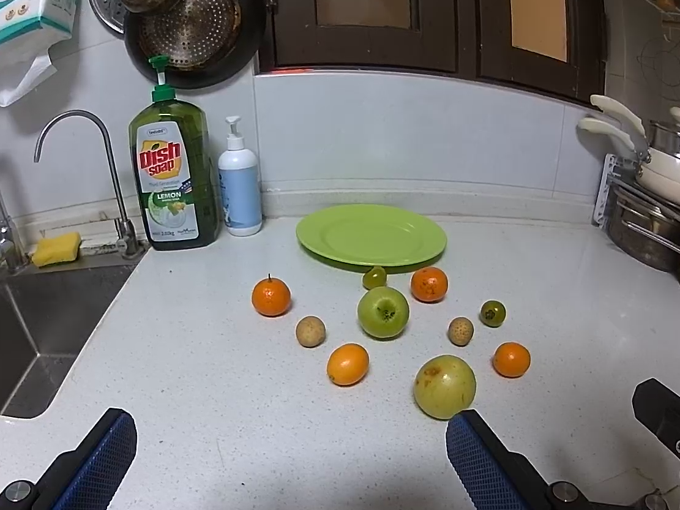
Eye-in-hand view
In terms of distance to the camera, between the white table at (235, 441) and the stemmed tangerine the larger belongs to the stemmed tangerine.
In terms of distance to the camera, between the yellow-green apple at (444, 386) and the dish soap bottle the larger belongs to the dish soap bottle.
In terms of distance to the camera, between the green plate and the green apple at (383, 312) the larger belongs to the green plate.
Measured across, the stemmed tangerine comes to 4 cm.
